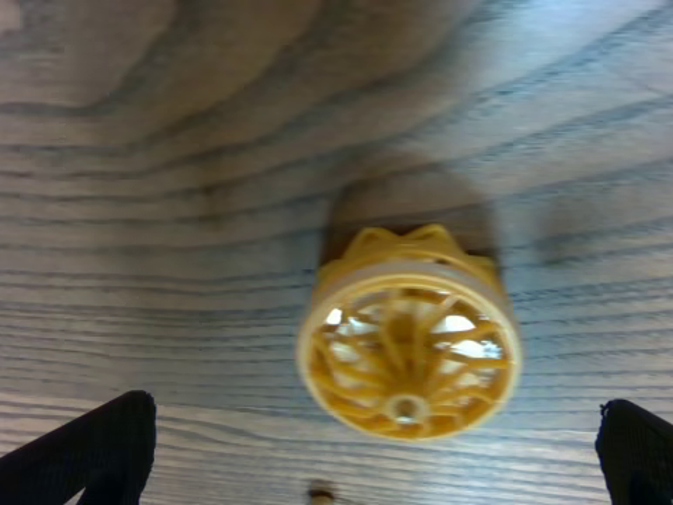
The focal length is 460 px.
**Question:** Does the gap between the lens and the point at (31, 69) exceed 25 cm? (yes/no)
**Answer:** No

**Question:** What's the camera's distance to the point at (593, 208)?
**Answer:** 10.1 cm

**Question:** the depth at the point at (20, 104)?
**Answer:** 11.4 cm

